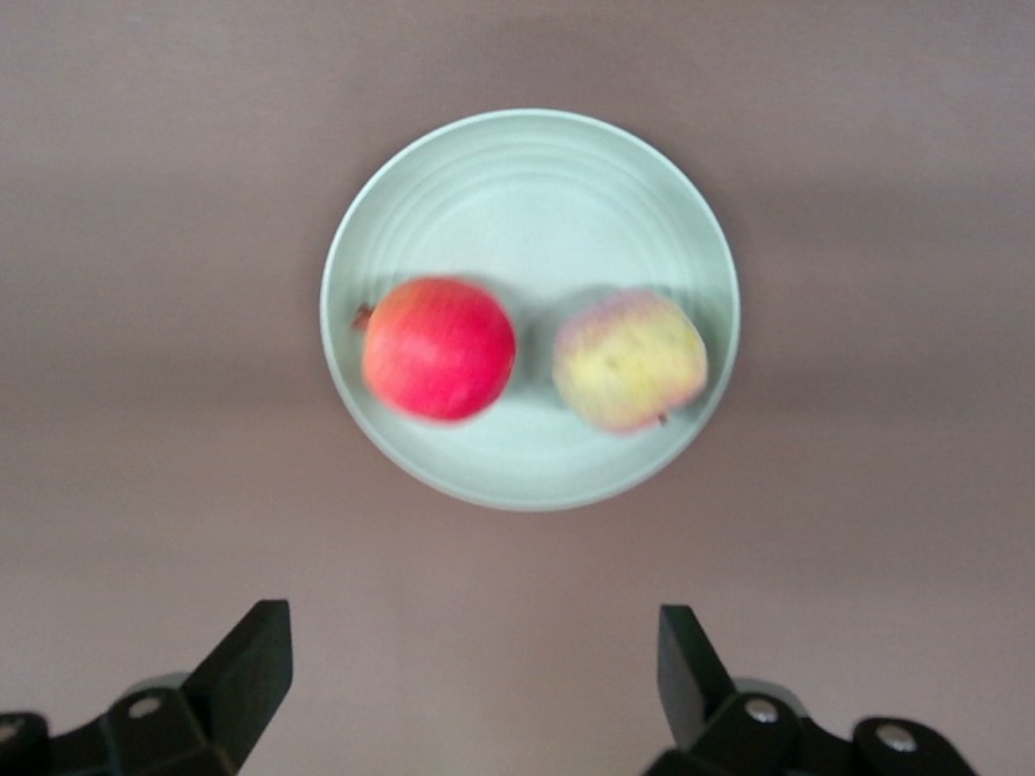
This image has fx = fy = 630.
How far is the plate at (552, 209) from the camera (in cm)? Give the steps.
Actual size ≈ 23.3 cm
Edge pixels: (321, 310), (738, 310)
Size in pixels = 738 - 321 = 417 px
Distance from the camera = focal length × actual size / size in pixels = 630 × 23.3 / 417 = 35.2 cm
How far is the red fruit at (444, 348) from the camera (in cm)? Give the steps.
Actual size ≈ 7.5 cm
Edge pixels: (364, 348), (515, 348)
Size in pixels = 515 - 364 = 151 px
Distance from the camera = focal length × actual size / size in pixels = 630 × 7.5 / 151 = 31.3 cm
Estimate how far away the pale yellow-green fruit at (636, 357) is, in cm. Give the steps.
Actual size ≈ 7.5 cm
Edge pixels: (563, 399), (694, 326)
Size in pixels = √((694 - 563)² + (399 - 326)²) = 150 px
Distance from the camera = focal length × actual size / size in pixels = 630 × 7.5 / 150 = 31.5 cm
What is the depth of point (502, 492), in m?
0.40
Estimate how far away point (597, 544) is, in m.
0.43
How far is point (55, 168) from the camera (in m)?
0.34
